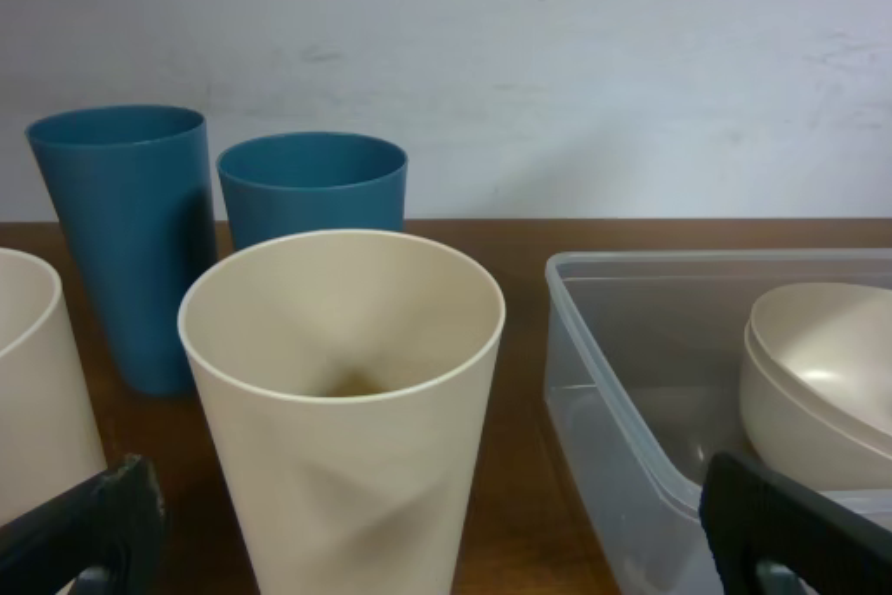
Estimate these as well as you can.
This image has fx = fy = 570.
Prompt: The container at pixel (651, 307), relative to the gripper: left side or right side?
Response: Easy: right.

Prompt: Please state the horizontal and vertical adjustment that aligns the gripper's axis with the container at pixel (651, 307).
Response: Move 13.5cm right and 9.9cm down.

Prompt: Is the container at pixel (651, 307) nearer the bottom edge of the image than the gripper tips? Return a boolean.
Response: False.

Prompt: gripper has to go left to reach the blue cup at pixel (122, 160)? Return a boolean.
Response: true

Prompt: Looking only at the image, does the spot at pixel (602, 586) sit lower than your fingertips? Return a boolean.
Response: True.

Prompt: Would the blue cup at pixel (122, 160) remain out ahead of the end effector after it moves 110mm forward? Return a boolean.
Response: true

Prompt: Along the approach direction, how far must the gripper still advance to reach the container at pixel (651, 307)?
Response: 24.5cm along the approach axis.

